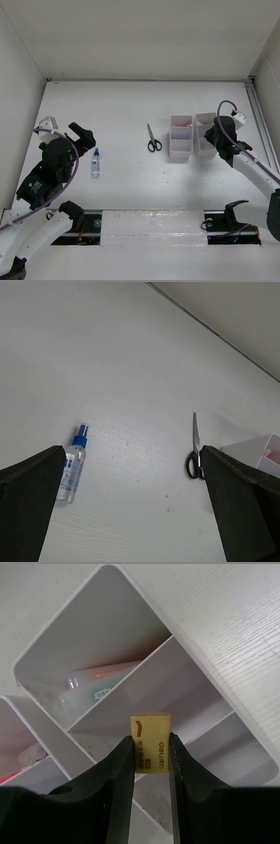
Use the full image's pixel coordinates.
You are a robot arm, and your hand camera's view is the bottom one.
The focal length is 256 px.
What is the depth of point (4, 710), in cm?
17.9
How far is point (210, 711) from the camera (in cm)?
24.0
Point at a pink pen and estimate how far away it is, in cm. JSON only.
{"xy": [2, 778], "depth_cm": 20.9}
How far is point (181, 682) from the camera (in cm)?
21.2
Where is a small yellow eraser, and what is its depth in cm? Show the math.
Pixel: (150, 741)
Opposite edges: (151, 713), (151, 774)
Span in the image = 774 - 713 = 61 px
Real span: about 3.2 cm
Depth = focal length * real span / span in the image = 256 * 3.2 / 61 = 13.4 cm
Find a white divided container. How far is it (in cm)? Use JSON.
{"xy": [128, 622], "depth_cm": 16.9}
